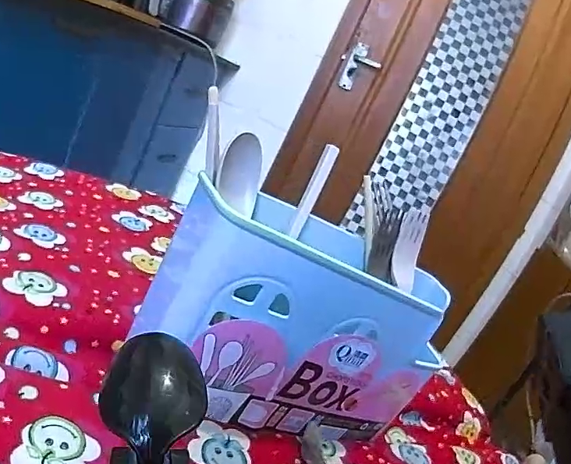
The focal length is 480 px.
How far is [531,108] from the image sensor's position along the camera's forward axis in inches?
58.65

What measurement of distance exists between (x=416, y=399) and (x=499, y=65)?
146.0 cm

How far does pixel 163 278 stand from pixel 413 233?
16.8 cm

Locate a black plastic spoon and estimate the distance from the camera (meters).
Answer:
[154, 395], 0.118 meters

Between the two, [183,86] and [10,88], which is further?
[183,86]

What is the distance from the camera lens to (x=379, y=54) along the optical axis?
154.6 cm

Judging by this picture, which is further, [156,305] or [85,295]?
[85,295]

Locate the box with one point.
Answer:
[289, 302]

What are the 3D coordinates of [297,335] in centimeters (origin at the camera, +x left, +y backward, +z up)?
(-0.6, -23.3, -5.0)

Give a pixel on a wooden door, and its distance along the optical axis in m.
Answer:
[462,100], 1.537 m

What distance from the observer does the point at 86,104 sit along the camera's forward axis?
3.157 ft

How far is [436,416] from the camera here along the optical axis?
1.361 feet

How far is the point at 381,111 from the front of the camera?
62.38 inches

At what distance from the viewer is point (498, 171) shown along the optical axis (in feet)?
5.092

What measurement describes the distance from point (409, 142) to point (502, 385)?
817 millimetres

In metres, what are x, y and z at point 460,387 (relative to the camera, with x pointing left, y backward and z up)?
(-0.197, -0.481, -0.154)

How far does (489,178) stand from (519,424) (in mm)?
931

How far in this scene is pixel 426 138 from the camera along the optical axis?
1.583m

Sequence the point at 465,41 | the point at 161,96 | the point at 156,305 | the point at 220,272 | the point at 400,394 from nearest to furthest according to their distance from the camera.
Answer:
1. the point at 220,272
2. the point at 156,305
3. the point at 400,394
4. the point at 161,96
5. the point at 465,41

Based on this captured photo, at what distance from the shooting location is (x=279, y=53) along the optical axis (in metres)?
1.622
